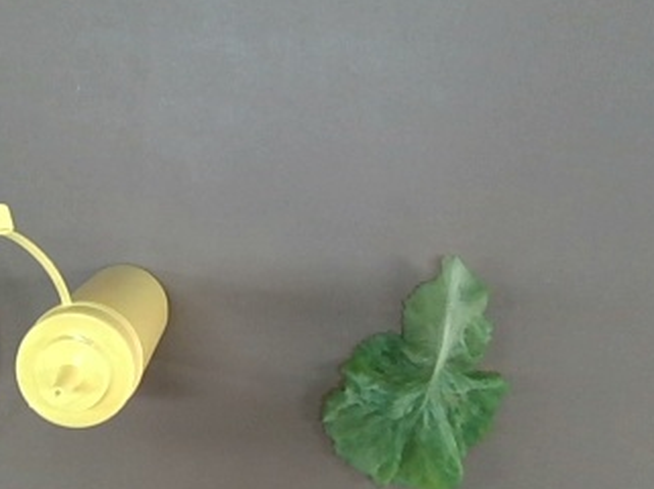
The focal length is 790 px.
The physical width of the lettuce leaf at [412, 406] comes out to 105 millimeters.
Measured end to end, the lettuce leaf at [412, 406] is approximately 158 millimeters.
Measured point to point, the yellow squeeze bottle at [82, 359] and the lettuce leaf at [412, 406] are 260 millimeters apart.
